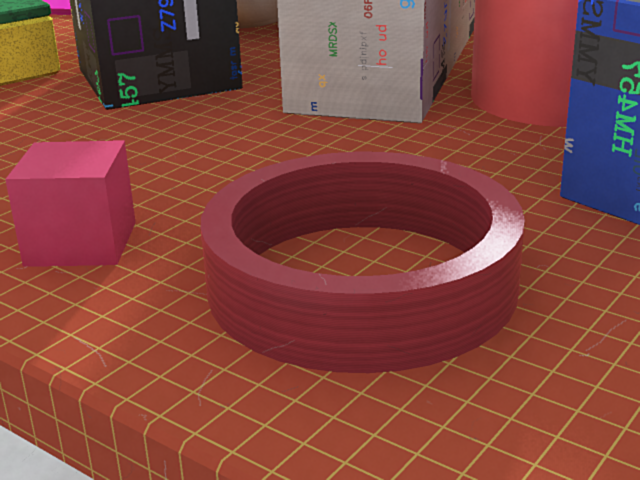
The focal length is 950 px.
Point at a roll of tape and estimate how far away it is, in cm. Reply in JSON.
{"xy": [363, 306], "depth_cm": 23.7}
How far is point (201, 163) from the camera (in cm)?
37.5
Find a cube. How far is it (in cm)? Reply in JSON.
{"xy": [72, 203], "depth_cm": 29.3}
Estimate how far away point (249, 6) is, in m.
0.524
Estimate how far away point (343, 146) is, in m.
0.387
